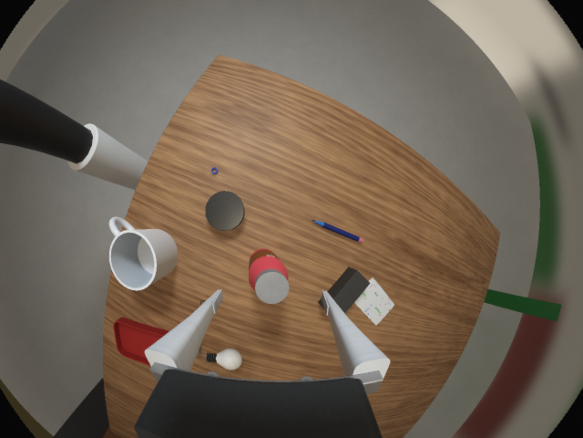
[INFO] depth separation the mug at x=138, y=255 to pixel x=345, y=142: 7.3 centimetres
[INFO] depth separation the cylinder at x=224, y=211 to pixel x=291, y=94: 4.6 centimetres
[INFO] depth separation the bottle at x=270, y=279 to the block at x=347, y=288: 11.9 centimetres
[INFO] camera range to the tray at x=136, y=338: 25.1 centimetres
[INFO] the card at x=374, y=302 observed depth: 33.7 centimetres
